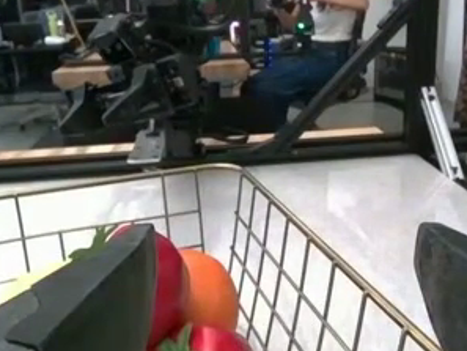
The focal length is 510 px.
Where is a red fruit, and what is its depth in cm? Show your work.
Location: (173, 279)
Opposite edges: (166, 335), (172, 243)
Size in pixels = √((172 - 166)² + (335 - 243)²) = 92 px
Physical size ≈ 5.2 cm
Distance from the camera = focal length × physical size / size in pixels = 510 × 5.2 / 92 = 28.8 cm
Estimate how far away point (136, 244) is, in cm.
9.1
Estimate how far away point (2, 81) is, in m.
4.277
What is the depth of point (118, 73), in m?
0.602
